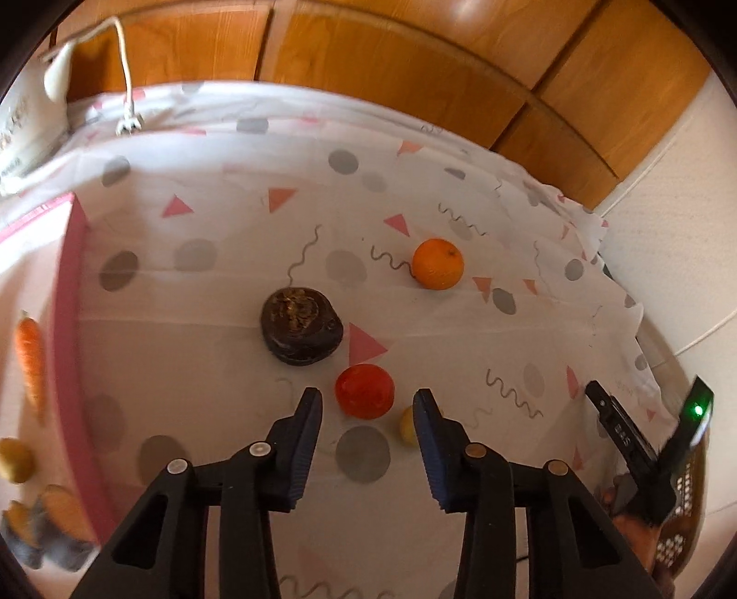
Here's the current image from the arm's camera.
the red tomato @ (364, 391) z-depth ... 13.1 cm
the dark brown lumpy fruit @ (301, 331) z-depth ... 13.3 cm
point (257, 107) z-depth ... 23.7 cm
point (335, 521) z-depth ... 11.1 cm
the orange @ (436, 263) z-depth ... 18.9 cm
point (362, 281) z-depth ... 19.0 cm
